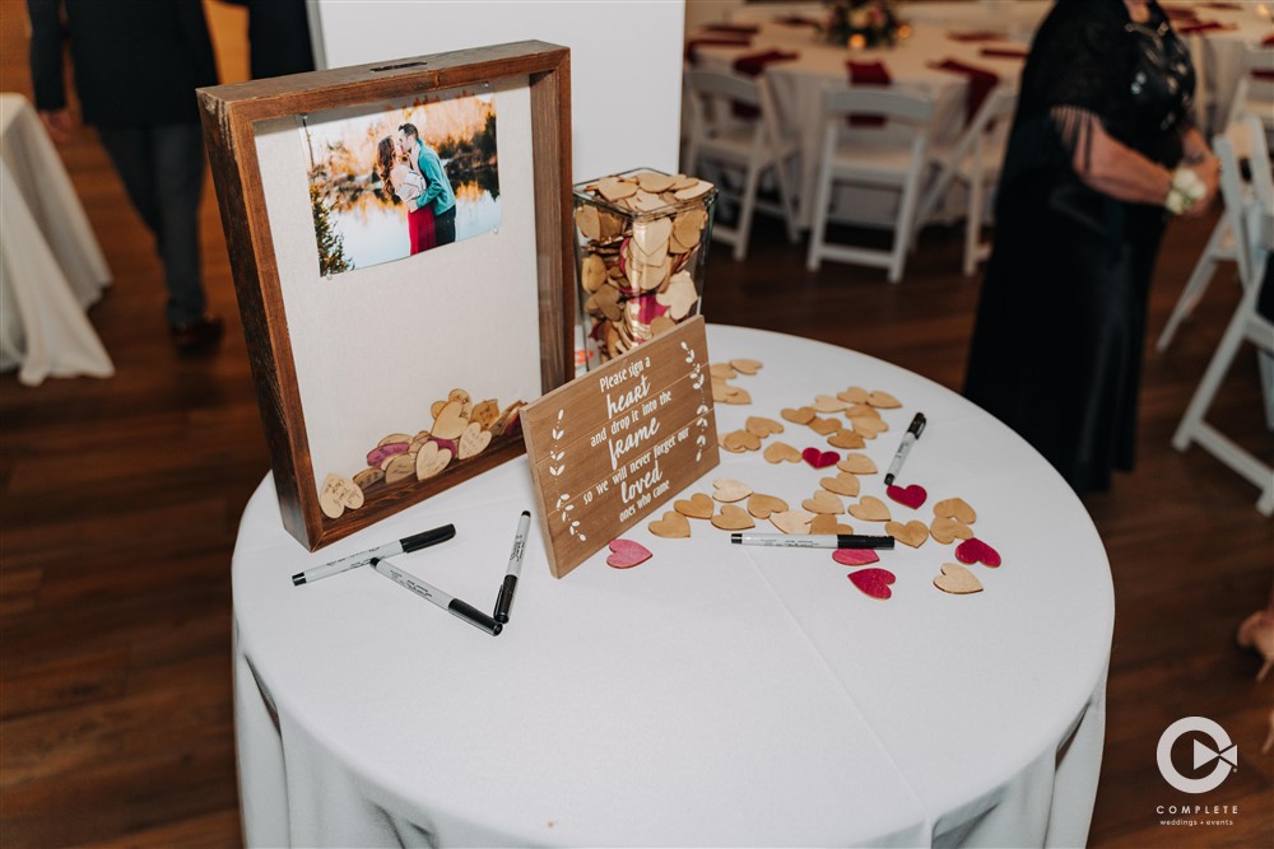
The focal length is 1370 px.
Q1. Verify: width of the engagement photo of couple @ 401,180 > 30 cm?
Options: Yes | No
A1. No

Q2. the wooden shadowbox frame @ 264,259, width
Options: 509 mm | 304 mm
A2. 304 mm

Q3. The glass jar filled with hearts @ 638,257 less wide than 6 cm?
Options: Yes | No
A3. No

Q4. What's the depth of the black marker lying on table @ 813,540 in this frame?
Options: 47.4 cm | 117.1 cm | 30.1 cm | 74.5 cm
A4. 117.1 cm

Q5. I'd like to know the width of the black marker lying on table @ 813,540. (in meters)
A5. 0.012 m

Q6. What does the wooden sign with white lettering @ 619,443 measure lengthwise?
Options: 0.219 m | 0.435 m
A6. 0.219 m

